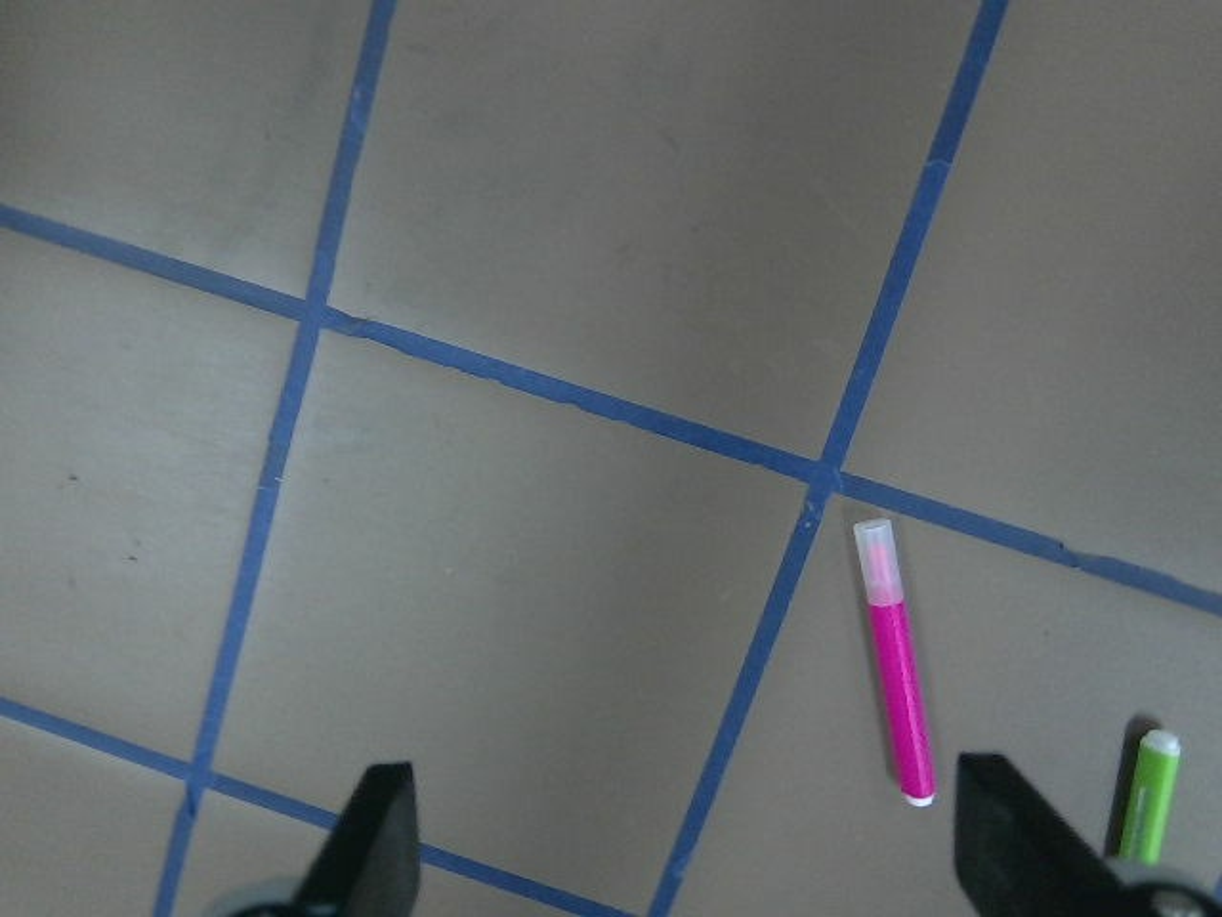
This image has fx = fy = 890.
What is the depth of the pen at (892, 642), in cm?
41.9
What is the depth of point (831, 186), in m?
0.37
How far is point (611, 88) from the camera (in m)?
0.37
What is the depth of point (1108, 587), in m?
0.39
